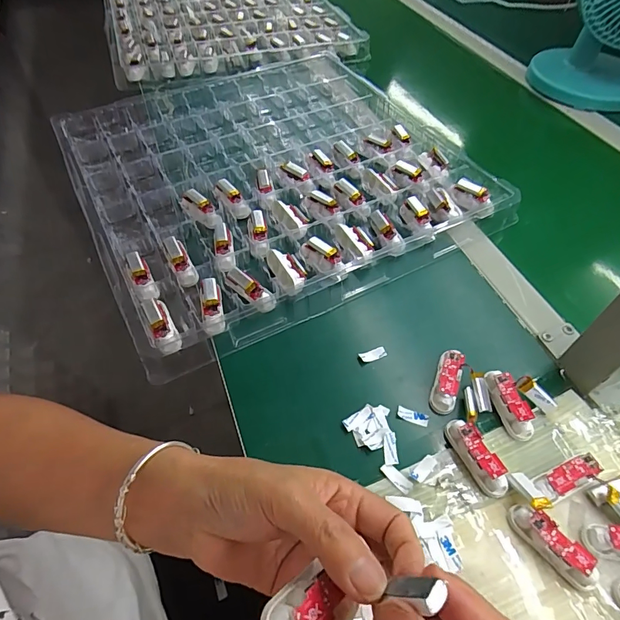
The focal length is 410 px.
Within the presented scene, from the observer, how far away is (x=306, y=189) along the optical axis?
0.524 m

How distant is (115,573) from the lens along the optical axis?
356 millimetres

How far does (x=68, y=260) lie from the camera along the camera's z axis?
150.6 centimetres

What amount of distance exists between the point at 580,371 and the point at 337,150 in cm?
39.0

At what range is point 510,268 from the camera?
17.96 inches

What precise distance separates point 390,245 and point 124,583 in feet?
1.304

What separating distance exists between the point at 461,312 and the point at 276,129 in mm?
390

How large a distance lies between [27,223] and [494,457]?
5.955ft

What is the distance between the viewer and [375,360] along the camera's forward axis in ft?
1.285

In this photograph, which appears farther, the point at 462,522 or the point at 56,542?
the point at 56,542

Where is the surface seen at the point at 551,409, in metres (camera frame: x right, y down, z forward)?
(0.212, 0.087, 0.360)

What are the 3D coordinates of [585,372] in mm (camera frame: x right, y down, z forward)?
(243, 55, 362)

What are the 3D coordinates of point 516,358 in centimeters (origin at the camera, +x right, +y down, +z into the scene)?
(19.8, 4.6, 39.4)

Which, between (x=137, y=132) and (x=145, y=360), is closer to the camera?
(x=145, y=360)

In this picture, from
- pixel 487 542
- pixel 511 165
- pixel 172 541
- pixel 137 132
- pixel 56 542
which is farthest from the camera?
pixel 511 165

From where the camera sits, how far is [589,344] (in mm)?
352

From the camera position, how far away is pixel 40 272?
4.943 feet

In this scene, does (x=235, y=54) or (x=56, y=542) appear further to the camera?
(x=235, y=54)

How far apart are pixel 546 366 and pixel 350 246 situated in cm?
22.9

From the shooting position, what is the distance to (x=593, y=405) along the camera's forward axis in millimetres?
364

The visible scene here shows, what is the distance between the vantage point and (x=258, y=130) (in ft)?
1.970

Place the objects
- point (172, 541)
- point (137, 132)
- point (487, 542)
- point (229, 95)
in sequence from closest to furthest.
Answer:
point (172, 541) → point (487, 542) → point (137, 132) → point (229, 95)

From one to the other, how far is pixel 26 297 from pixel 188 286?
1.373m
